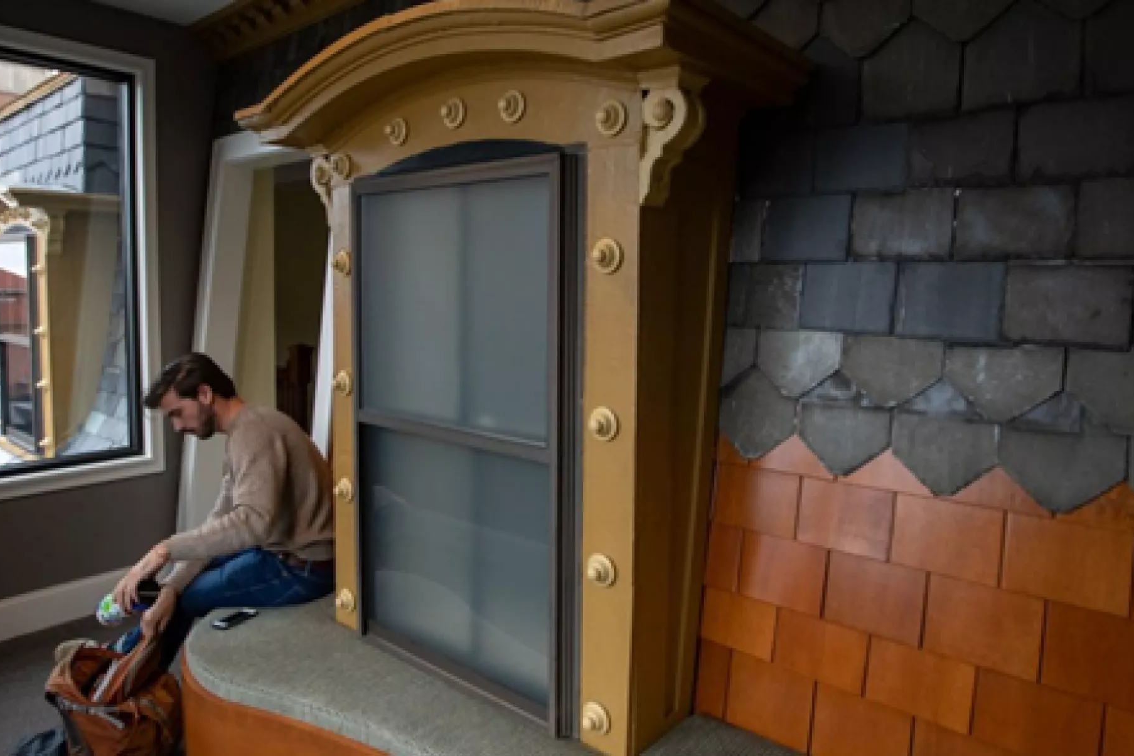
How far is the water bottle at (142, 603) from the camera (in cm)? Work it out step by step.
Opposite edges: (95, 614), (161, 589)
True size ≈ 19.0 cm
Apparent size = √((161 - 95)² + (614 - 589)²) = 71 px
Focal length ≈ 790 px
Distance from the camera = focal length × true size / apparent size = 790 × 19.0 / 71 = 211.4 cm
